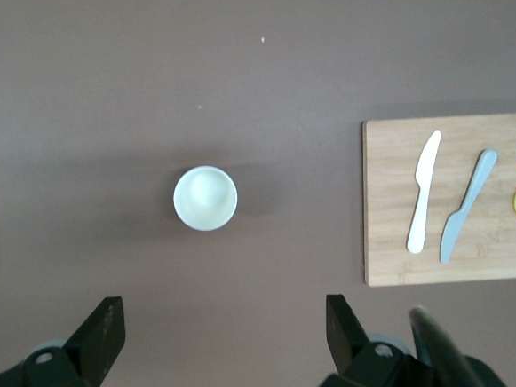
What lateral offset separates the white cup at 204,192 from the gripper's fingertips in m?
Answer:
Best guess: 0.046 metres left.
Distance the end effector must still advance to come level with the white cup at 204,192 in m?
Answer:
Roughly 0.328 metres ahead of the tips.
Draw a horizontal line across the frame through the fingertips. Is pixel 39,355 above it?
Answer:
No.
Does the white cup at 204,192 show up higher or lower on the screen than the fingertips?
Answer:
In the shot, the white cup at 204,192 appears higher than the fingertips.
